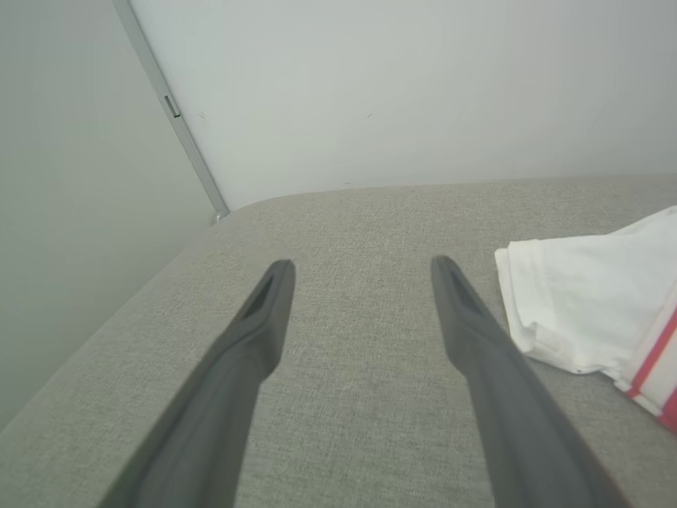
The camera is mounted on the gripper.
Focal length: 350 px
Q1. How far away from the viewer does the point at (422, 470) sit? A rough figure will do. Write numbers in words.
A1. fifteen centimetres

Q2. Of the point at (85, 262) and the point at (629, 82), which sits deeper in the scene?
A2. the point at (85, 262)

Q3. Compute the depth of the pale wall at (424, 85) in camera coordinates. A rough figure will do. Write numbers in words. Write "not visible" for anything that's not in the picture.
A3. forty-eight centimetres

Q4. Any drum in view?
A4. no

